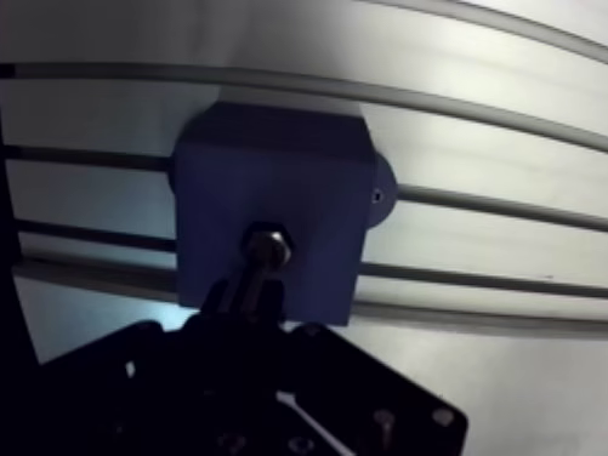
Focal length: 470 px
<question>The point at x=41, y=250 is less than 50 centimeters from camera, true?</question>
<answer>yes</answer>
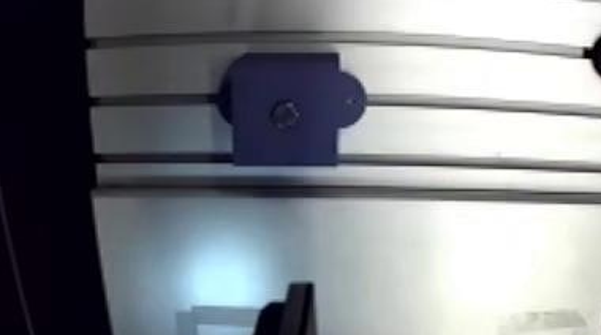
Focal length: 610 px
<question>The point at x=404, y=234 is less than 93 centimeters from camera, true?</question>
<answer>yes</answer>
